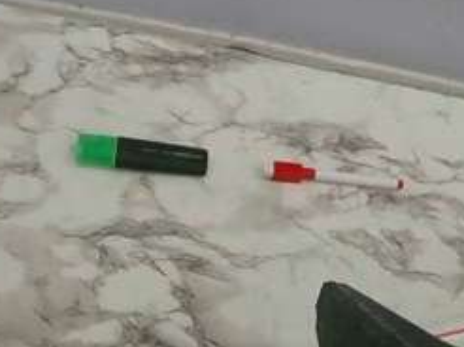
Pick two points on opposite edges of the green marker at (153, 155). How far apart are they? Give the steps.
Actual span ≈ 10.5 cm
Opposite edges: (75, 148), (207, 160)
Span in the image = √((207 - 75)² + (160 - 148)²) = 133 px
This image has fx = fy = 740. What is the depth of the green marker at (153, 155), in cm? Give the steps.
Distance = focal length · actual span / span in the image = 740 · 10.5 / 133 = 58.4 cm
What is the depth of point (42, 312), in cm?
52.8
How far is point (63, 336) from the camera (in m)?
0.52
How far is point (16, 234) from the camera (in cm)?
56.0
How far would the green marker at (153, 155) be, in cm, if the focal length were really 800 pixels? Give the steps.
Distance = focal length · actual span / span in the image = 800 · 10.5 / 133 = 63.2 cm
